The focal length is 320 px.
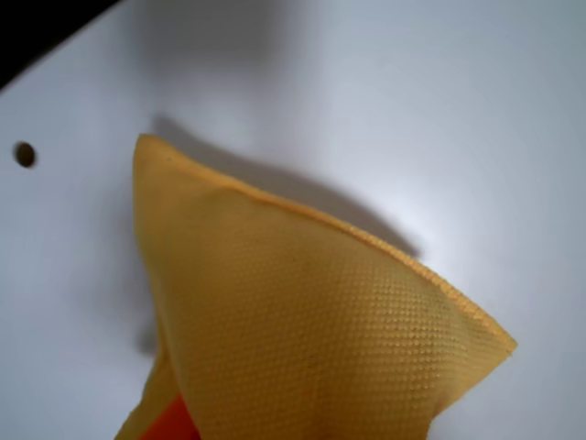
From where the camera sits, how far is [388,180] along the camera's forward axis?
0.389ft

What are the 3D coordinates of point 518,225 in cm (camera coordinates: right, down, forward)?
(8.6, 0.0, 12.0)

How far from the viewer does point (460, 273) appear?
0.413 feet

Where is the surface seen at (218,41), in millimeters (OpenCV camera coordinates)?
(-26, -66, 115)

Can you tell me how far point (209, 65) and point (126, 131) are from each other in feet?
0.135

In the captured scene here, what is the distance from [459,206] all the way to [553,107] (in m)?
0.045

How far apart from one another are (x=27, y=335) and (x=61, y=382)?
0.028m

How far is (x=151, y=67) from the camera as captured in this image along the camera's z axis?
0.389 ft

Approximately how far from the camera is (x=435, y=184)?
118mm

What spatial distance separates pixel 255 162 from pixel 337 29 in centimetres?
5.3

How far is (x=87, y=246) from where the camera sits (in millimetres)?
137

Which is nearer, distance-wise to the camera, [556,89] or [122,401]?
[556,89]

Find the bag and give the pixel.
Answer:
(312,339)

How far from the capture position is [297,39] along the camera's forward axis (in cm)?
11.1

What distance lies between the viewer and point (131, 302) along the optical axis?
14.2 cm

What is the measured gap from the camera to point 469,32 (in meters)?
0.106

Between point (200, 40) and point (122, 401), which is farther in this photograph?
point (122, 401)
